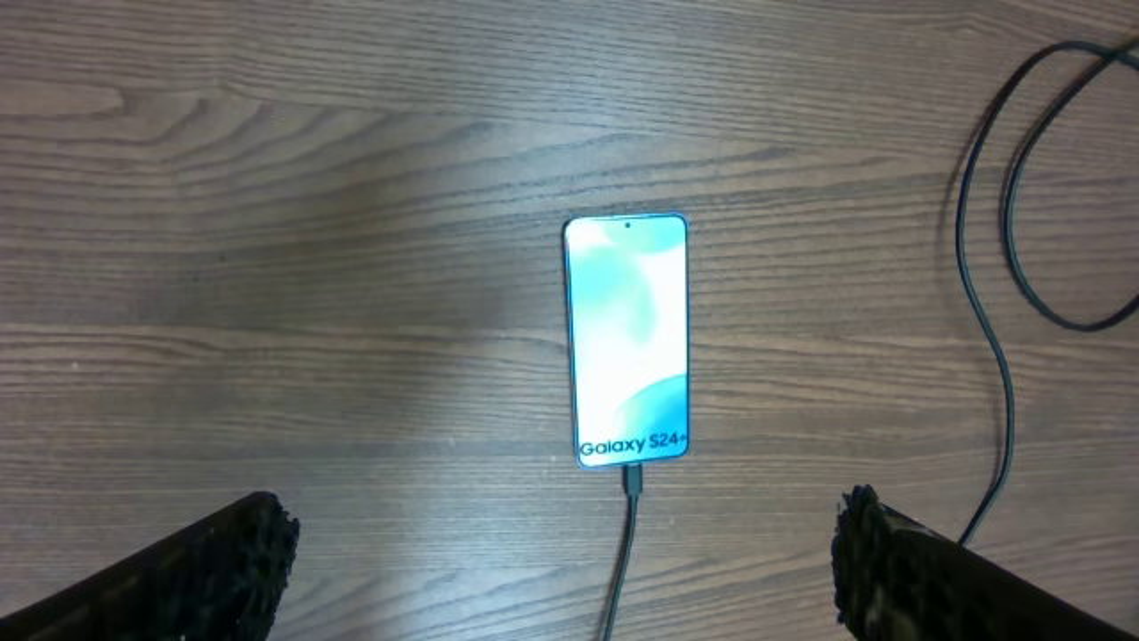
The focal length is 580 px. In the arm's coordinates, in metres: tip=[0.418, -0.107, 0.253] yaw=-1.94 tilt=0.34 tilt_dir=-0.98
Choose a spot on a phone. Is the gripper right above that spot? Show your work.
Phone: pixel (630, 348)
Going straight down, the gripper lands at: (483, 299)
Gap right in the image ≈ 0.089 m
Gap up in the image ≈ -0.030 m
Image right, in the arm's axes = (cos(yaw), sin(yaw)) = (cos(-1.94), sin(-1.94)) = (-0.361, -0.933)
Image up, in the arm's axes = (-sin(yaw), cos(yaw)) = (0.933, -0.361)
Move = gap right × image right + gap up × image up = 0.089 × (-0.361, -0.933) + (-0.030) × (0.933, -0.361) = (-0.060, -0.072) m
New position = tip + move = (0.418, -0.107) + (-0.060, -0.072) = (0.358, -0.179) m
Length of the move = √((-0.060)² + (-0.072)²) = 0.094 m
Lined up (within 0.02 m)? 0.094 ≥ 0.02, so no
